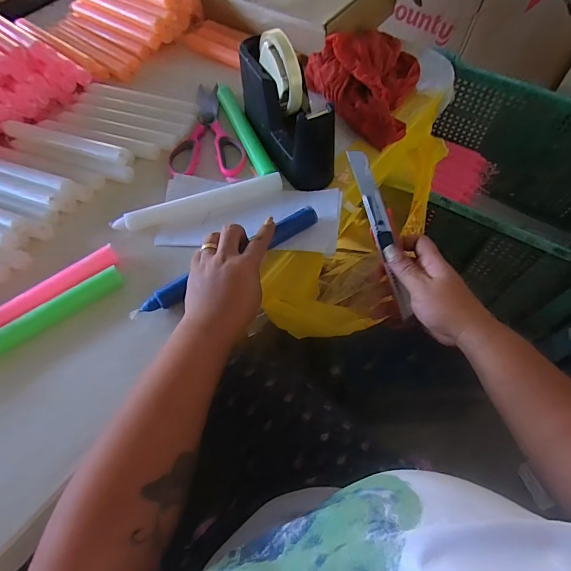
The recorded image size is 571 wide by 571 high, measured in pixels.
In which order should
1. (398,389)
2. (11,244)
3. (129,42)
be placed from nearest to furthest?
(11,244) → (129,42) → (398,389)

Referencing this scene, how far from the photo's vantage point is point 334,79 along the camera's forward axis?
573mm

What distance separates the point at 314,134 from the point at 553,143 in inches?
27.46

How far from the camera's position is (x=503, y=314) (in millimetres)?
811

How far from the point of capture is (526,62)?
4.406 ft

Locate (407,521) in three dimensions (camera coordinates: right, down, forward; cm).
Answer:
(7.1, 13.8, 22.5)

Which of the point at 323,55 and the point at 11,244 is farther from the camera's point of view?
the point at 323,55

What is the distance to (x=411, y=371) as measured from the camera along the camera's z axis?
97.0 centimetres

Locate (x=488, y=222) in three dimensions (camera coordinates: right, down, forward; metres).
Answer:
(0.334, -0.103, 0.635)

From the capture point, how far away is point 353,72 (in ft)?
1.856

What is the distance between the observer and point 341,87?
0.575 m

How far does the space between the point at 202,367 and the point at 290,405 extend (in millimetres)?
214

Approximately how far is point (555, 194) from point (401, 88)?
0.577m

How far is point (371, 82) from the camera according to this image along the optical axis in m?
0.559

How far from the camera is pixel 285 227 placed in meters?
0.443

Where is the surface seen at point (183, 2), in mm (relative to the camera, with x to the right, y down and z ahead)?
(-176, -487, 665)

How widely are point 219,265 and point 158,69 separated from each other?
0.470m

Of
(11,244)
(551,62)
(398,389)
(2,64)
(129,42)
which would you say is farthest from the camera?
(551,62)

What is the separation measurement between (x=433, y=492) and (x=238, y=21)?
0.740 m

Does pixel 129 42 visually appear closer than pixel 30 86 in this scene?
No

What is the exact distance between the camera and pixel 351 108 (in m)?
0.555

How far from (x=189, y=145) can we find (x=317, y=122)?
0.208 meters

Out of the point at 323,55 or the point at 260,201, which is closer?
the point at 260,201
